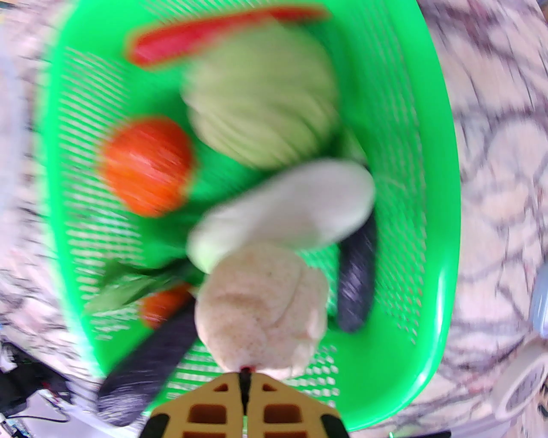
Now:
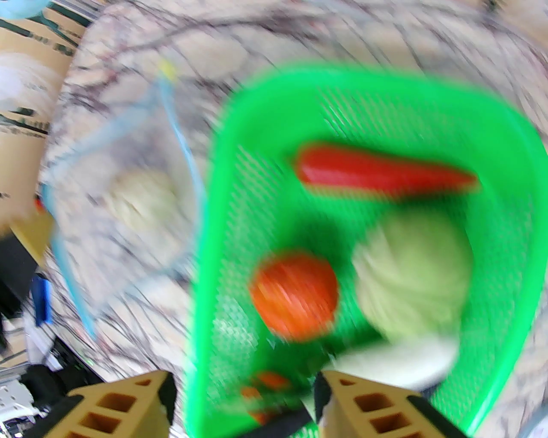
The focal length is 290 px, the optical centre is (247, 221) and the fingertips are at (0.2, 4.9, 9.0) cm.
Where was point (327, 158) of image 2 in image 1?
[155, 36]
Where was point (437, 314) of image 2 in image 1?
[302, 108]
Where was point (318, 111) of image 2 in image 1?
[139, 5]
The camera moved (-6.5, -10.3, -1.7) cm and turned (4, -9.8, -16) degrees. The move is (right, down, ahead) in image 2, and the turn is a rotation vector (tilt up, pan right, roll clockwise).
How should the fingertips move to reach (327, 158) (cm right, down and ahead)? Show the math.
In image 1: (155, 36)
Lens distortion: too large to triangulate
Depth by eye ≈ 22.7 cm
Right of the camera ≈ 6.6 cm
Down from the camera ≈ -5.2 cm
From the fingertips = (right, down, depth) - fingertips = (6.6, -5.2, 22.7) - (0.2, 4.9, 9.0) = (6.4, -10.1, 13.7) cm
Between the fingers? no
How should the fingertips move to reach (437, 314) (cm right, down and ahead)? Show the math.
In image 1: (302, 108)
Lens distortion: too large to triangulate
Depth by eye ≈ 15.2 cm
Right of the camera ≈ 12.8 cm
Down from the camera ≈ 6.3 cm
From the fingertips = (right, down, depth) - fingertips = (12.8, 6.3, 15.2) - (0.2, 4.9, 9.0) = (12.6, 1.4, 6.2) cm
Between the fingers? no
